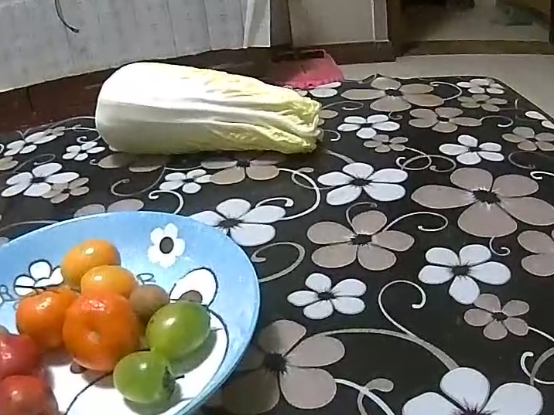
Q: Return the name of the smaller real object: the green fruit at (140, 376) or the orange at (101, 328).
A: The green fruit
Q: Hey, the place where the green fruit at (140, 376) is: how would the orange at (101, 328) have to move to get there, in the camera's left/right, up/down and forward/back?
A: 2.1 cm to the right, then 2.2 cm down, then 1.5 cm back
